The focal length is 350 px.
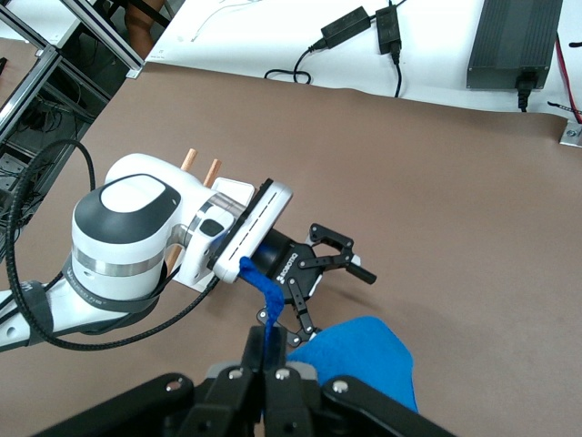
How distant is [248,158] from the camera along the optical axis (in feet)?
2.61

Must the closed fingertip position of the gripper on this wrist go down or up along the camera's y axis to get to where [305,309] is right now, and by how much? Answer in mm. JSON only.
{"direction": "down", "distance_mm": 47}

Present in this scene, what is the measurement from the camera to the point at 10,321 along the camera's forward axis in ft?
1.23

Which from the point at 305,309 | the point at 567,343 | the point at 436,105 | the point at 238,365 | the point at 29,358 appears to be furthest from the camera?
the point at 29,358

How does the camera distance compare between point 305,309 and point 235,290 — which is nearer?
point 305,309

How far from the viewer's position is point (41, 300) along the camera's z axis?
1.238 feet

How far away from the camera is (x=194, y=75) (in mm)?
1006

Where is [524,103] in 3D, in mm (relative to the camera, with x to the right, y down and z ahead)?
(390, -197, 589)

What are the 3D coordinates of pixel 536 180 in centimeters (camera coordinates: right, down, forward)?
(37.9, -6.1, 54.4)

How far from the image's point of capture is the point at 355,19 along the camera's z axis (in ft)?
2.67

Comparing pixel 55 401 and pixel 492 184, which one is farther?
pixel 55 401

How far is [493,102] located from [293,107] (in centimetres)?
40.4

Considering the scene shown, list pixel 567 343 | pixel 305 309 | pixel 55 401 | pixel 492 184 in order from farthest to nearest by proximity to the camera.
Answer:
pixel 55 401 > pixel 492 184 > pixel 567 343 > pixel 305 309

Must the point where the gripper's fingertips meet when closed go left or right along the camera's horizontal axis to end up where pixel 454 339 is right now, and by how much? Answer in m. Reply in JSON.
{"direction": "right", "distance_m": 0.243}

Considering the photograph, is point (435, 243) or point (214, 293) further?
point (214, 293)

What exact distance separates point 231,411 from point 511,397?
503 mm

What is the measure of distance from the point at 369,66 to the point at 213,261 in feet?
1.98

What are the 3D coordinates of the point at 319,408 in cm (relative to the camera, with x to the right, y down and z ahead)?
(0.8, 5.8, 10.7)

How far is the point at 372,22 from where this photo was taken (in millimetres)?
818

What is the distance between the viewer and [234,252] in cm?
37.7

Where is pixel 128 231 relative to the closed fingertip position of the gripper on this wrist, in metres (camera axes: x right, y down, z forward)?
(-0.149, -0.048, 0.176)

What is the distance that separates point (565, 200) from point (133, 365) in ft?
2.66

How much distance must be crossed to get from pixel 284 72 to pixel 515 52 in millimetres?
491

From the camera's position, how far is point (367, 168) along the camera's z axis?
2.193ft

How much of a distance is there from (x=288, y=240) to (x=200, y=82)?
2.402 feet

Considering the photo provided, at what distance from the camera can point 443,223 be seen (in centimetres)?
57.4

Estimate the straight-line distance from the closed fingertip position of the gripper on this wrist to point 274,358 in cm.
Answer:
3.4
